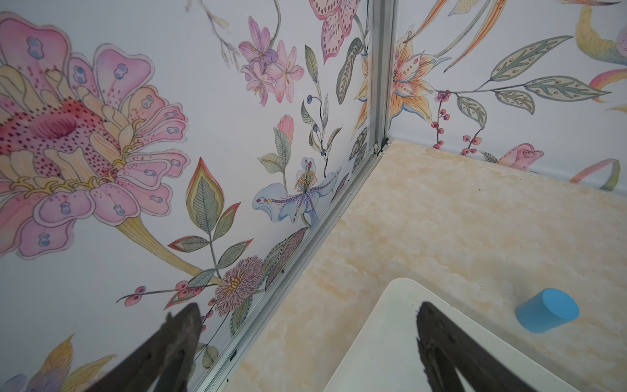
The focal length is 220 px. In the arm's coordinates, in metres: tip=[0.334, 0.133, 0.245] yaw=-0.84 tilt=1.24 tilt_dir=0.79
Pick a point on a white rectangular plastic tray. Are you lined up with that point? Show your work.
White rectangular plastic tray: at (382, 365)
Going straight down, the gripper lands at: (342, 378)
Gap right in the picture ≈ 0.048 m
Gap up in the picture ≈ 0.012 m
Picture right, in the arm's axes = (cos(yaw), sin(yaw)) = (cos(-0.84), sin(-0.84)) = (0.667, -0.745)
Picture up, in the arm's axes = (-sin(yaw), cos(yaw)) = (0.745, 0.667)
Move = gap right × picture right + gap up × picture up = 0.048 × (0.667, -0.745) + 0.012 × (0.745, 0.667) = (0.041, -0.028) m
Goal = tip + move = (0.334, 0.133) + (0.041, -0.028) = (0.375, 0.105) m
Length of the move = √(0.041² + (-0.028)²) = 0.050 m
Lined up (within 0.02 m)? 0.050 ≥ 0.02, so no
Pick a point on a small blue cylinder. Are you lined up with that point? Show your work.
Small blue cylinder: at (552, 309)
Going straight down, the gripper lands at: (342, 378)
Gap right in the picture ≈ 0.225 m
Gap up in the picture ≈ 0.046 m
Picture right, in the arm's axes = (cos(yaw), sin(yaw)) = (cos(-0.84), sin(-0.84)) = (0.667, -0.745)
Picture up, in the arm's axes = (-sin(yaw), cos(yaw)) = (0.745, 0.667)
Move = gap right × picture right + gap up × picture up = 0.225 × (0.667, -0.745) + 0.046 × (0.745, 0.667) = (0.184, -0.137) m
Goal = tip + move = (0.334, 0.133) + (0.184, -0.137) = (0.518, -0.004) m
Length of the move = √(0.184² + (-0.137)²) = 0.229 m
Lined up (within 0.02 m)? 0.229 ≥ 0.02, so no
